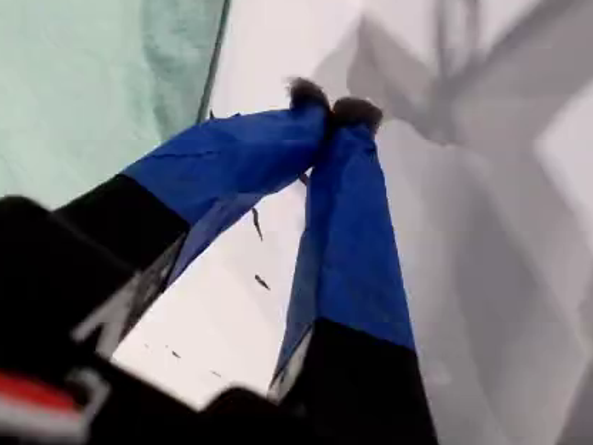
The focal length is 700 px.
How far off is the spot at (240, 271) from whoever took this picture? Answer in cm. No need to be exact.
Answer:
24 cm
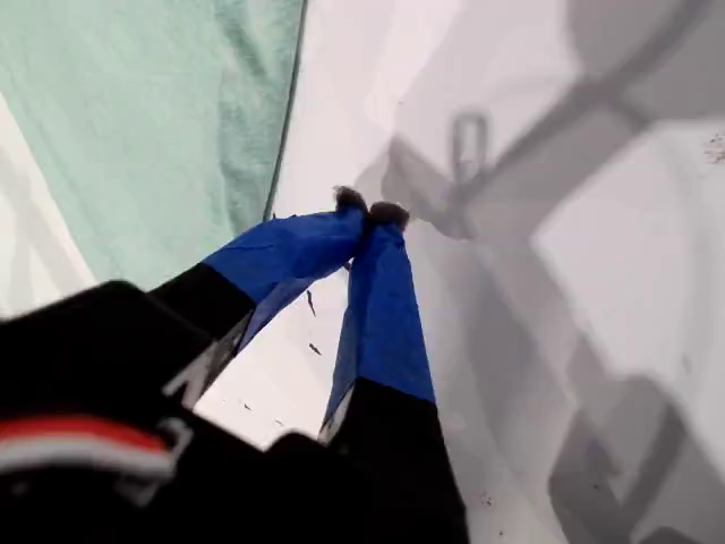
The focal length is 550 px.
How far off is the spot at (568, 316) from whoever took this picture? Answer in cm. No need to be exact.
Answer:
16 cm
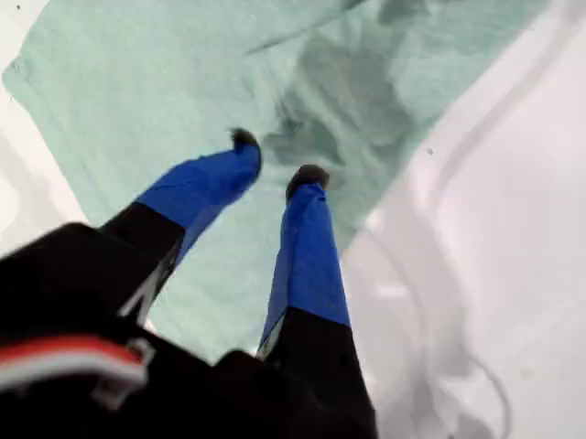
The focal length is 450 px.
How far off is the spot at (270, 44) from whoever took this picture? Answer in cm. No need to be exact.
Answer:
28 cm
